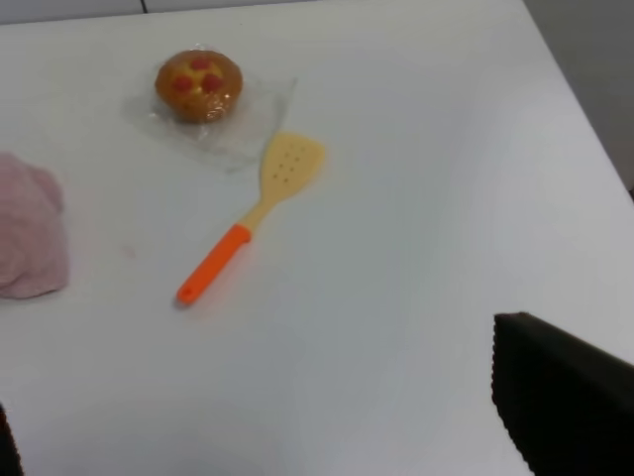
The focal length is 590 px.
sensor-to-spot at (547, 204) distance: 40.3 cm
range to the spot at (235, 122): 45.6 cm
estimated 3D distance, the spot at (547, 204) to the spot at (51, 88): 38.5 cm
